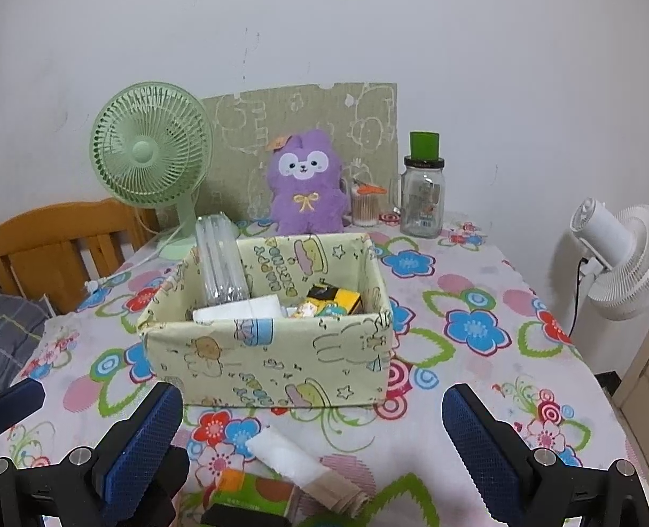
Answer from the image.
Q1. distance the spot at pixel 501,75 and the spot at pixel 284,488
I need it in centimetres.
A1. 77.9

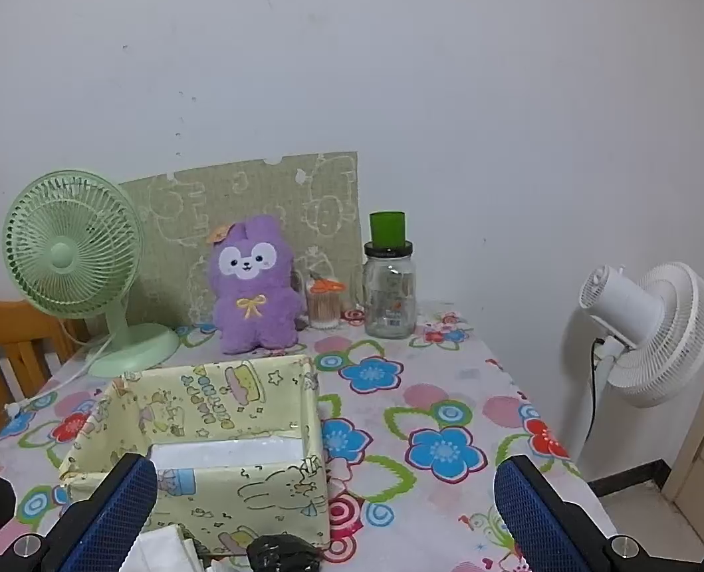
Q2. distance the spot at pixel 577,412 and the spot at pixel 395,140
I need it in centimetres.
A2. 76.8

